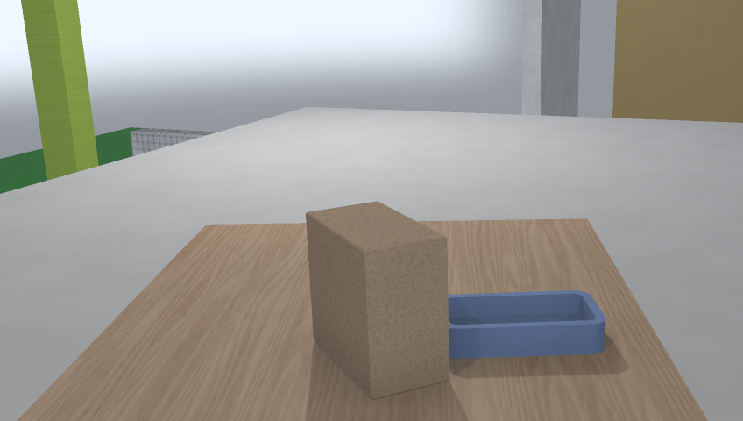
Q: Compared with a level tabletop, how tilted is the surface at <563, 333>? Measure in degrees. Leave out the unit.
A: 90
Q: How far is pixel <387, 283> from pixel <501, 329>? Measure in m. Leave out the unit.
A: 0.09
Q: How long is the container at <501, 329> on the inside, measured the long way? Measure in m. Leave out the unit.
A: 0.09
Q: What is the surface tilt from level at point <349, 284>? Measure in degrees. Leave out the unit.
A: 90
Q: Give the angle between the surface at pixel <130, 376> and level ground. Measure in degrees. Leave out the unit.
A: 0
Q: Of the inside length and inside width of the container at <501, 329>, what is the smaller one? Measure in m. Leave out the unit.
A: 0.04
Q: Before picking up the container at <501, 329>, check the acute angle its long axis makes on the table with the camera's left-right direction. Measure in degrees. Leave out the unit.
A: 1
